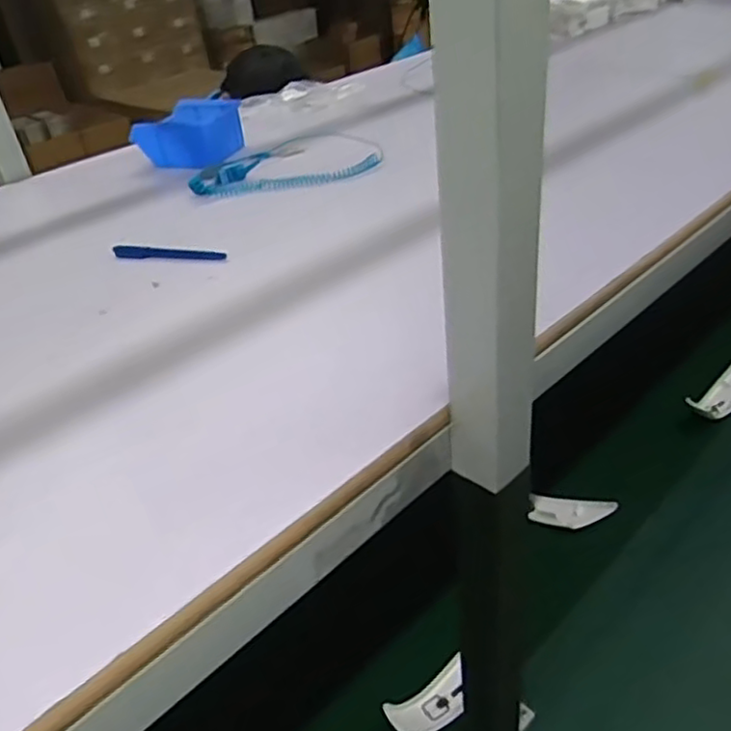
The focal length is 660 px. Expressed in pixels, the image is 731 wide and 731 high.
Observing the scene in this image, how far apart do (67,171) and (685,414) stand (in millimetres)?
1130

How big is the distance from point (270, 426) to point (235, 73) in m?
1.345

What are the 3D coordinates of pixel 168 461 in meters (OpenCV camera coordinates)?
(-0.148, 0.072, 0.497)

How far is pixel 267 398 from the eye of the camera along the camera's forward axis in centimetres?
52.7

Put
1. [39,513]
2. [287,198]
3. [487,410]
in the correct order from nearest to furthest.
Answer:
[487,410] < [39,513] < [287,198]

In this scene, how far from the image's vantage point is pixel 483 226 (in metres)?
0.351

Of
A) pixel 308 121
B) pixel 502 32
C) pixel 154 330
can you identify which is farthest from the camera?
pixel 308 121

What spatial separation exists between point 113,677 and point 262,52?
1592 millimetres

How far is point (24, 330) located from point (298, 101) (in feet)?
2.263

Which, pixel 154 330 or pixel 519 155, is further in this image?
pixel 154 330

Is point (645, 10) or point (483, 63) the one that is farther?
point (645, 10)

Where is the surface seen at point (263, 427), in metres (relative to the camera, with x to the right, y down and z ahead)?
(-0.078, 0.047, 0.506)

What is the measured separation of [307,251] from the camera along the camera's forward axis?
67.9 centimetres

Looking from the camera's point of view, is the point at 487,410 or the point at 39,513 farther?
the point at 39,513

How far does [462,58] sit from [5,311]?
0.521 meters

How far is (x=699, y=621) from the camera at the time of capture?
0.909 meters

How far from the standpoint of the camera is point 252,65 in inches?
61.42

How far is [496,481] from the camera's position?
454 millimetres

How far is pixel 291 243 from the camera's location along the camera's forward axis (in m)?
0.702

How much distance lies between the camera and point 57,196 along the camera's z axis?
94.3 cm

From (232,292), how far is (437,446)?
280 millimetres

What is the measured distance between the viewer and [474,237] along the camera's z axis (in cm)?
35.9

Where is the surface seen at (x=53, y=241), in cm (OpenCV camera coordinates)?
(-37.3, -14.8, 79.3)
